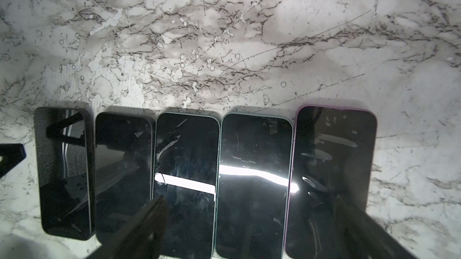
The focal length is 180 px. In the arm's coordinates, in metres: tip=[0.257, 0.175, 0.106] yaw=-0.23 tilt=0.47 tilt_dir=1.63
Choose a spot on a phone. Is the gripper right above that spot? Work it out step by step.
Phone: pixel (334, 144)
Where the gripper would land: (260, 155)
Error right in the picture: about 0.069 m
Error up in the picture: about 0.013 m
Picture right, in the arm's axes = (cos(yaw), sin(yaw)) = (cos(-0.23), sin(-0.23)) = (0.974, -0.228)
Picture up, in the arm's axes = (-sin(yaw), cos(yaw)) = (0.228, 0.974)
Move = error right * picture right + error up * picture up = 0.069 * (0.974, -0.228) + 0.013 * (0.228, 0.974) = (0.070, -0.003) m
New position = tip + move = (0.257, 0.175) + (0.070, -0.003) = (0.327, 0.172) m
Distance to move = sqrt(0.070^2 + (-0.003)^2) = 0.070 m
Lined up (within 0.02 m)? 0.070 >= 0.02, so no
